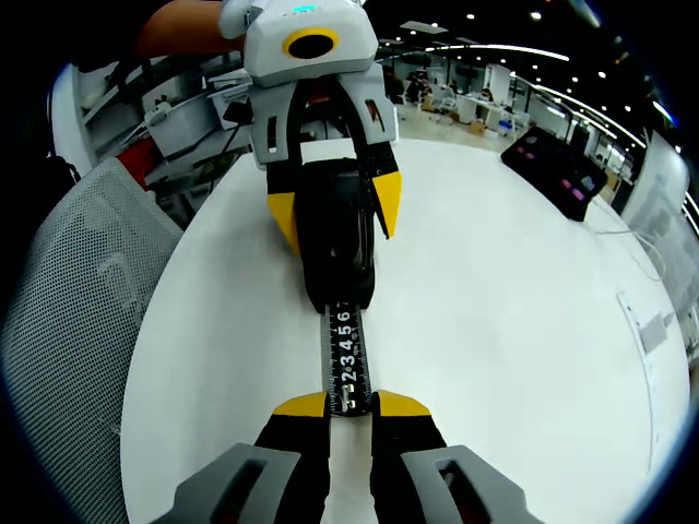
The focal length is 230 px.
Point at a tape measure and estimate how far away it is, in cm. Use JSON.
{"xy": [347, 386], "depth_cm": 11.6}
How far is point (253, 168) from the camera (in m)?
0.365
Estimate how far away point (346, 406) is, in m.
0.109
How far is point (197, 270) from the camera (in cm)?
20.2
